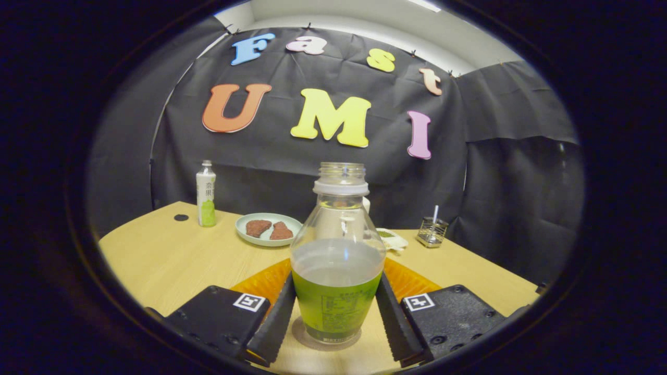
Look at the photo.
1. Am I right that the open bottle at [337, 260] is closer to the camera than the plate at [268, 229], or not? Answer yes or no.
Yes.
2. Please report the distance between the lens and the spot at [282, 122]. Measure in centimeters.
60.9 centimeters.
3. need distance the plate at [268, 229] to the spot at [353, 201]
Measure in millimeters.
455 millimeters.
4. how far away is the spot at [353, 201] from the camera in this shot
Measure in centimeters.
9.8 centimeters.
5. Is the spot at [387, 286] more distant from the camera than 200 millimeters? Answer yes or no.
No.
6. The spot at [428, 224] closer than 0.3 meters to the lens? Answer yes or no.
No.
